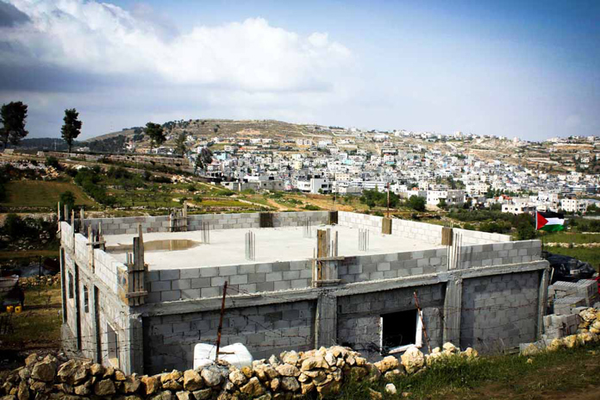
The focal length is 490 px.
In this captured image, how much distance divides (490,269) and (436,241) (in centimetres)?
418

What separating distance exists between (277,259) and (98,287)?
4815 millimetres

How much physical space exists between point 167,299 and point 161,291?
22 centimetres

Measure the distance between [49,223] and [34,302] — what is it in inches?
943

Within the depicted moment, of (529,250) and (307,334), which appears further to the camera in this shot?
(529,250)

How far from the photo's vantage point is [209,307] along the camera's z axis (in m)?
10.6

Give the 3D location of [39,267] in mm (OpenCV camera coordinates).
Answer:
(-16611, 4311, 31078)

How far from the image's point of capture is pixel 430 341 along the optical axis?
1341 centimetres

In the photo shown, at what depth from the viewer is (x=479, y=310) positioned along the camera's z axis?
14.3m

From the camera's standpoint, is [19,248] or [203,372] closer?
[203,372]

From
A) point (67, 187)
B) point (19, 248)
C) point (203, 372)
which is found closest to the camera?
point (203, 372)

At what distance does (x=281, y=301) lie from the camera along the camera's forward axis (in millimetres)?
11359

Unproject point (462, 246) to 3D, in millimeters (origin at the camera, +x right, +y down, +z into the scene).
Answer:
(4616, 1335, 13859)

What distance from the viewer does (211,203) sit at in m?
60.0

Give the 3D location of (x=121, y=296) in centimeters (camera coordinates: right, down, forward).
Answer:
(-375, 201, 1023)

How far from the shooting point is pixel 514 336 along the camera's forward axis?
1503cm

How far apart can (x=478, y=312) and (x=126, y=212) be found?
41640mm

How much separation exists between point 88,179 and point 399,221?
5574cm

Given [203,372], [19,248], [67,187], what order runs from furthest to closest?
[67,187] → [19,248] → [203,372]

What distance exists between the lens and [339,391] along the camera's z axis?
891 centimetres

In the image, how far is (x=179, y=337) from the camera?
10398 mm

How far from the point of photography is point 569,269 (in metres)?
26.3

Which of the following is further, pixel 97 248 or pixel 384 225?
pixel 384 225
